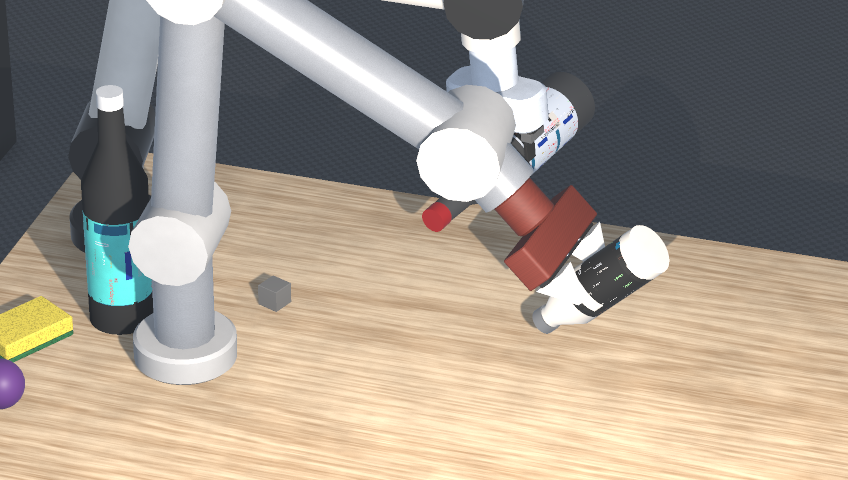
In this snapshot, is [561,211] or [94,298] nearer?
[561,211]

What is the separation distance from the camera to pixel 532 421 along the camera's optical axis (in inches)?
111.87

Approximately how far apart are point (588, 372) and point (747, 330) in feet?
0.695

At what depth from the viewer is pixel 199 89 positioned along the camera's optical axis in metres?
2.713

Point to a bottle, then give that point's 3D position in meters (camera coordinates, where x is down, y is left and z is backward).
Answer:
(608, 278), at (0.041, -0.197, -2.725)

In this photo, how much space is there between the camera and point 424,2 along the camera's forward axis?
9.552 feet

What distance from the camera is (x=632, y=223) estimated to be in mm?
5010

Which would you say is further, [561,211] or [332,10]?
[332,10]

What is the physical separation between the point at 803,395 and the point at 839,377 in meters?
0.058

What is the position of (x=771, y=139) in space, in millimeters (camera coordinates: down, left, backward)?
(-208, -720, -5301)

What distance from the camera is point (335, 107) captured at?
17.682 feet

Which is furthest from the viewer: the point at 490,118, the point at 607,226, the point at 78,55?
the point at 78,55

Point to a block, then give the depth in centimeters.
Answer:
[274, 293], 300.7 centimeters

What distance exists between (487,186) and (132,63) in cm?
51.5

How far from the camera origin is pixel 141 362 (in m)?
2.898

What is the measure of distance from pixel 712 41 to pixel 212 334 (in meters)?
2.950

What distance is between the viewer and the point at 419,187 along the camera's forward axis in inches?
201.37

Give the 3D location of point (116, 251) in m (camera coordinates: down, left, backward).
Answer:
(0.013, 0.350, -2.914)

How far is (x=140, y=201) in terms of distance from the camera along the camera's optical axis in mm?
2898
